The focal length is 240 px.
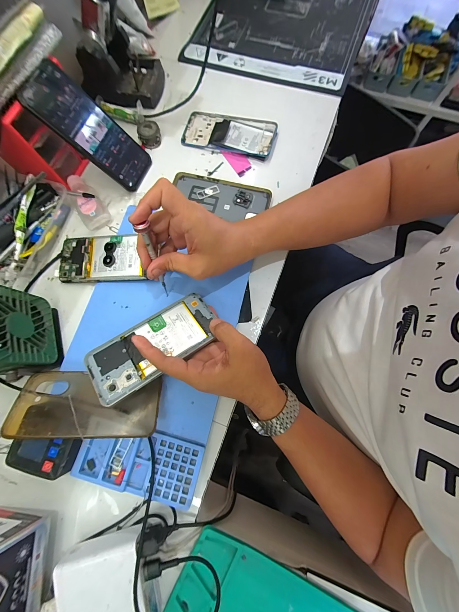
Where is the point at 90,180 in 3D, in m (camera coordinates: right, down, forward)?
(-0.238, -0.217, 0.408)

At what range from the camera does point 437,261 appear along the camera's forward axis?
227 mm

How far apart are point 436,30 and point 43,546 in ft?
6.448

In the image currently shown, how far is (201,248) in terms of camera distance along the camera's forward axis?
10.44 inches

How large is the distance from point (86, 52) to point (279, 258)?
447 mm

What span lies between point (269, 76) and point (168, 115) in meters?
0.220

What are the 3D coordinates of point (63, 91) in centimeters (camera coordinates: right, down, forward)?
(-23.2, -30.0, 33.1)

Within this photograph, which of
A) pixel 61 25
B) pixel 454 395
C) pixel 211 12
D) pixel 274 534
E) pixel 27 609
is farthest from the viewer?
pixel 211 12

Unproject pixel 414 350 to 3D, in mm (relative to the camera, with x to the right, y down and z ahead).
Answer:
(172, 41, 220)

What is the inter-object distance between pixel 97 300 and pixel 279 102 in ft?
1.584

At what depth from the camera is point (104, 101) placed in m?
0.444

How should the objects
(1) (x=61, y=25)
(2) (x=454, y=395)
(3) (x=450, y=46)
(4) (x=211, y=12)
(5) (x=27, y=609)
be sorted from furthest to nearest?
(3) (x=450, y=46) → (4) (x=211, y=12) → (1) (x=61, y=25) → (5) (x=27, y=609) → (2) (x=454, y=395)

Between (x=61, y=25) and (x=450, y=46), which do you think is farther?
(x=450, y=46)

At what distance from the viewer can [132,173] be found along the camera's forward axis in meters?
0.400

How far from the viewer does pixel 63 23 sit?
419mm

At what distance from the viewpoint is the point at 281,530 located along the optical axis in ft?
1.103

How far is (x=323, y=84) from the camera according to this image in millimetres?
454

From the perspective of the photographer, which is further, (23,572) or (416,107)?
(416,107)

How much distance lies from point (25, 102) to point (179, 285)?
303mm

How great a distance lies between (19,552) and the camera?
0.239 m

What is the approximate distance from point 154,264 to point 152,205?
0.231 feet

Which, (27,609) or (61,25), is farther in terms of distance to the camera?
(61,25)

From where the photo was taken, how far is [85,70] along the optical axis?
1.330 ft
